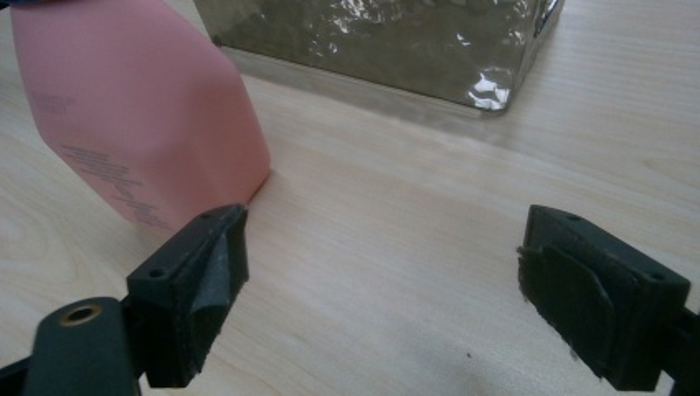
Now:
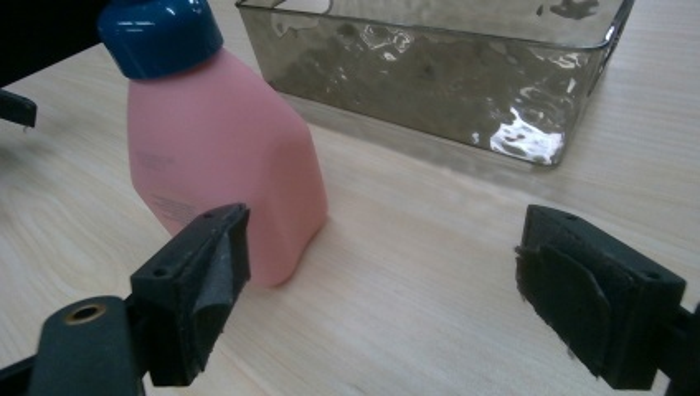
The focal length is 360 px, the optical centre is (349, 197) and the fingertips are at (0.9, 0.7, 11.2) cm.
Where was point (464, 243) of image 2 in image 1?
[410, 190]
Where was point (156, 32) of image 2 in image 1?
out of view
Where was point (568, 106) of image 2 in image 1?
[517, 52]
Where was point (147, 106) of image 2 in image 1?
[37, 36]
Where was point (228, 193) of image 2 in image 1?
[144, 138]
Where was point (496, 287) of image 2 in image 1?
[439, 231]
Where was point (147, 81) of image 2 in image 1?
[33, 5]
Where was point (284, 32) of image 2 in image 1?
out of view
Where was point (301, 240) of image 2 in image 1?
[242, 193]
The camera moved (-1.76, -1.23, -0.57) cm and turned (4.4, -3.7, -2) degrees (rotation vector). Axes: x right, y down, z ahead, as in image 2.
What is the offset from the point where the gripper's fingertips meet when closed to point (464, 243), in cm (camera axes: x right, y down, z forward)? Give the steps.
Same point in image 1: (410, 190)
Lens distortion: small
Corrected for the turn = (410, 190) rotated by (-4.4, 3.7, 2) degrees = (434, 220)
Shift in x = 434 − 464 = -30 px
Pixels from centre = 434 − 349 = 85 px
Depth = (focal length × move right − pixels from centre × move ahead) ÷ shift = (360 × (-1.76) − 85 × (-0.57)) ÷ (-30) = (-633.6 − (-48.45)) ÷ (-30) = -585.15 ÷ (-30) = 19.5 cm
Right of the camera = (x − centre x) × depth ÷ focal length = (464 − 349) × 19.5 ÷ 360 = 6.2 cm
Down from the camera = (y − centre y) × depth ÷ focal length = (243 − 197) × 19.5 ÷ 360 = 2.5 cm
From the fingertips = (right, down, depth) − fingertips = (6.2, 2.5, 19.5) − (0.9, 0.7, 11.2) = (5.3, 1.8, 8.3) cm
Would closing now pinch that exact spot? no
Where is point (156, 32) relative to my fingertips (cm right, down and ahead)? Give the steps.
Same point in image 1: out of view, so can't triangulate
Depth by eye ≈ 11.3 cm
Right of the camera = (x − centre x) × depth ÷ focal length = (156 − 349) × 11.3 ÷ 360 = -6.1 cm
Down from the camera = (y − centre y) × depth ÷ focal length = (32 − 197) × 11.3 ÷ 360 = -5.2 cm
From the fingertips = (right, down, depth) − fingertips = (-6.1, -5.2, 11.3) − (0.9, 0.7, 11.2) = (-7.0, -5.9, 0.1) cm
Would closing now pinch that exact spot? no
